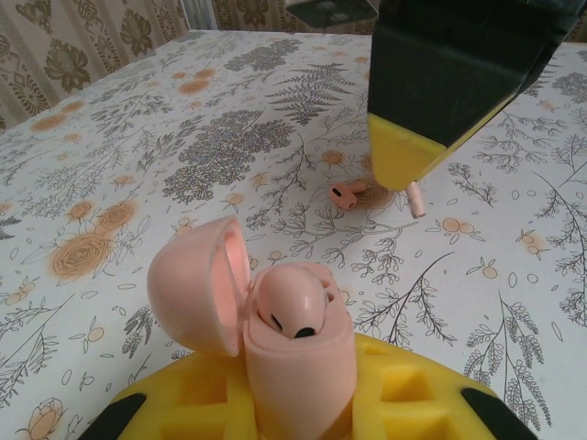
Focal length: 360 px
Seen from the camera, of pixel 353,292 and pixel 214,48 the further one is pixel 214,48.
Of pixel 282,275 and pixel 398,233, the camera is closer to pixel 282,275.
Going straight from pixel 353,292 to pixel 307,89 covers 0.29 metres.
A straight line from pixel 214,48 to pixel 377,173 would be 0.50 metres long.
